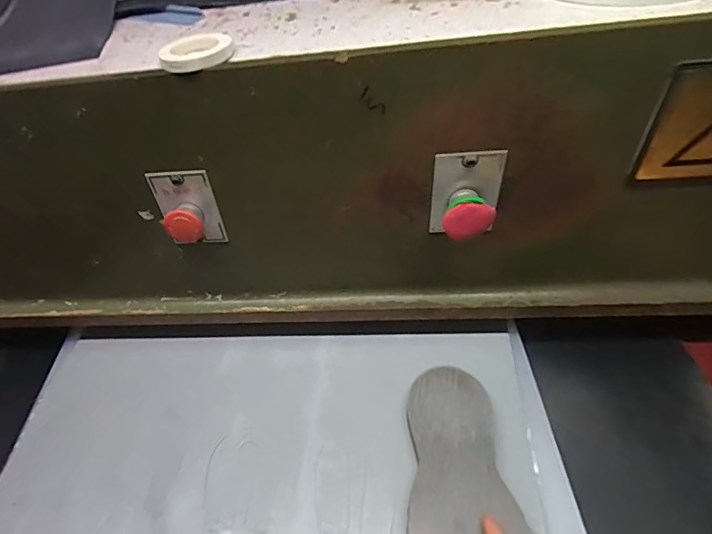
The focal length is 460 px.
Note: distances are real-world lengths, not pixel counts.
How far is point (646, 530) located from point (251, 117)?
0.516m

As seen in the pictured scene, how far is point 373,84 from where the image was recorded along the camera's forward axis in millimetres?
365

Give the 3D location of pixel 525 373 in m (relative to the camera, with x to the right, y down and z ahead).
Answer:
(0.184, 0.117, 0.523)

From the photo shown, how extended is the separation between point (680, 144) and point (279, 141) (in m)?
0.332

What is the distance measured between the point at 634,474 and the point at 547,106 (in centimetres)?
37.0

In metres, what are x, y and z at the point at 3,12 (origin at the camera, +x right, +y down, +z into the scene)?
(-0.409, -0.296, 0.494)

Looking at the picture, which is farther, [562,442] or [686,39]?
[562,442]

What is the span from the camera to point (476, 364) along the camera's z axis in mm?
521

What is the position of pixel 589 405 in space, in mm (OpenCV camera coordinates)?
(256, 153, 535)

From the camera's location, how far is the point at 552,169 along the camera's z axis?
0.413m

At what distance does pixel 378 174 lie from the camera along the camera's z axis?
42.3cm

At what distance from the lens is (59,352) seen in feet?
1.865

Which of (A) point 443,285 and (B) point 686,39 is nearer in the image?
(B) point 686,39

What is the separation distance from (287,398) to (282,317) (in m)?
0.094

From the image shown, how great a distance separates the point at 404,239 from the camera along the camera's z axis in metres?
0.482

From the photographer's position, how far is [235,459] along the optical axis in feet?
1.562

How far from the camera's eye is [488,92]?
1.216 feet

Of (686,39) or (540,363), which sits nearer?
(686,39)

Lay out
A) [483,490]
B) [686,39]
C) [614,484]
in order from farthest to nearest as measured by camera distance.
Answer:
[614,484] → [483,490] → [686,39]

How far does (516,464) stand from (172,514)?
34.2 centimetres

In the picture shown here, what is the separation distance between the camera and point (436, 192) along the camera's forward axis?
0.439 m

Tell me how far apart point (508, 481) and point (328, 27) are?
0.452 meters

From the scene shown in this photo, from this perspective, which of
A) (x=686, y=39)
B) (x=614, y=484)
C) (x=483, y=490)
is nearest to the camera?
(x=686, y=39)
